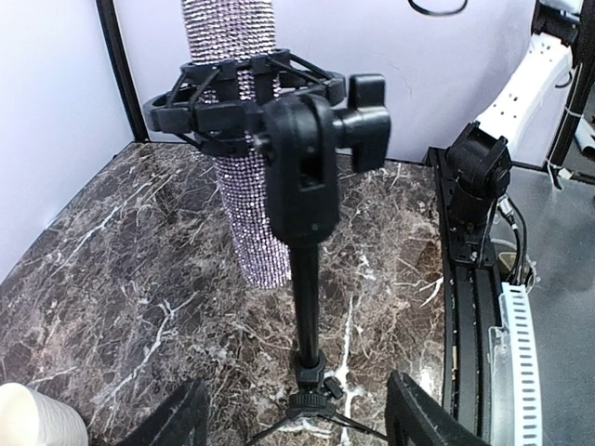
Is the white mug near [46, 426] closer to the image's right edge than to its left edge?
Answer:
no
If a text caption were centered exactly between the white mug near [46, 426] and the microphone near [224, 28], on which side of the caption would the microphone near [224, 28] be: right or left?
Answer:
right
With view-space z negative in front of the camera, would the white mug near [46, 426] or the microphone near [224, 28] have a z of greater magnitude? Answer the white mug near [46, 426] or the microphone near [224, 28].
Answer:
the white mug
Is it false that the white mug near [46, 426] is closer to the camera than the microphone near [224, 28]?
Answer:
yes
